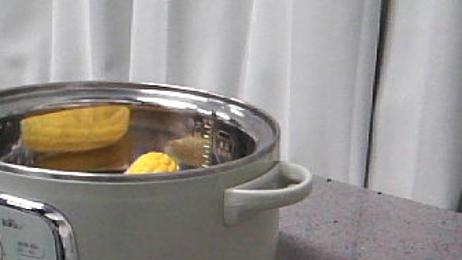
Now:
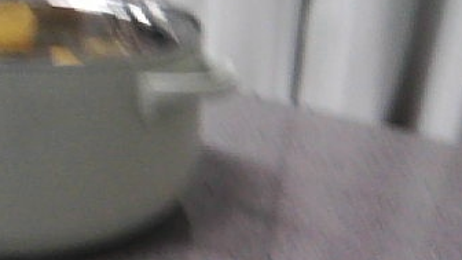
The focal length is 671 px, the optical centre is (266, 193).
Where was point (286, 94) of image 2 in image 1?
[359, 181]
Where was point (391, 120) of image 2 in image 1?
out of view
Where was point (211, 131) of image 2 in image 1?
[287, 220]
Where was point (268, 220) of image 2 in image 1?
out of view
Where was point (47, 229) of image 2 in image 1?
out of view
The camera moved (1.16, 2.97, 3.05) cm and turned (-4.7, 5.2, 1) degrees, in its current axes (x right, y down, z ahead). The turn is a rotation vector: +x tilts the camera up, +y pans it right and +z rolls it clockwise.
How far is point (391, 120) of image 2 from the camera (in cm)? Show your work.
In image 1: out of view, so can't triangulate
Estimated depth ≈ 74.6 cm
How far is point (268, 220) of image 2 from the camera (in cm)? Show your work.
In image 1: out of view, so can't triangulate
Estimated depth ≈ 49.7 cm
